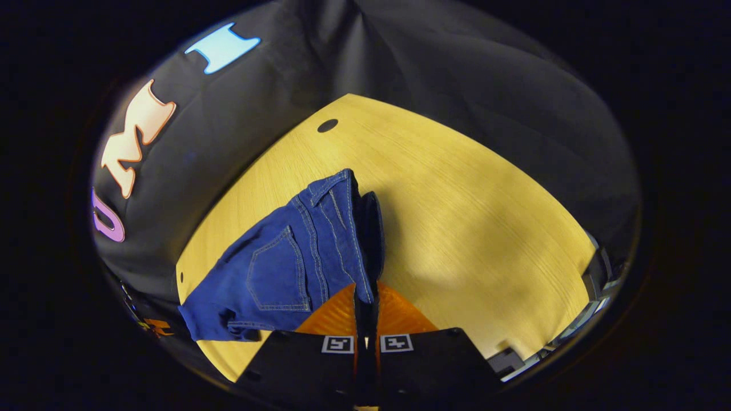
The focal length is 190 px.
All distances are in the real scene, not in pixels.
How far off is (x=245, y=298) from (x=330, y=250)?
0.168 m

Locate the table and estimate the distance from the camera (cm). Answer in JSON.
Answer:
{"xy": [485, 228], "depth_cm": 17.8}

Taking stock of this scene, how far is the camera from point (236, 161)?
1.212 ft

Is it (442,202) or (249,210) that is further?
(249,210)

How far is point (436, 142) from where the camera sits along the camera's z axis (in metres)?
0.249

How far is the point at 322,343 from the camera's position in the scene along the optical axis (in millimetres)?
60

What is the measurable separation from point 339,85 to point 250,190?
1.272 ft

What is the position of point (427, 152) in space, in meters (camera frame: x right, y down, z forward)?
(0.089, -0.096, 0.246)

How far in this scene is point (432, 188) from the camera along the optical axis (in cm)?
22.0

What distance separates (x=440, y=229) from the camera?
19.5cm

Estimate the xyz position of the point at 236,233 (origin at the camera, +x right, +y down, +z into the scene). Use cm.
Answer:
(-26.9, 5.4, 30.8)

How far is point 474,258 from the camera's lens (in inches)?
6.58

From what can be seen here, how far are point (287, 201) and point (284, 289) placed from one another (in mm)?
161

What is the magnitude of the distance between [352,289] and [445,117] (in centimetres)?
48.6

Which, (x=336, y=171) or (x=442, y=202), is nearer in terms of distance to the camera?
(x=442, y=202)

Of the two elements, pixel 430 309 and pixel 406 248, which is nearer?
pixel 430 309

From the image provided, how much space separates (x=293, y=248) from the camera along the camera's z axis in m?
0.221

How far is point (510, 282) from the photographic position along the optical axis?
13.6 centimetres
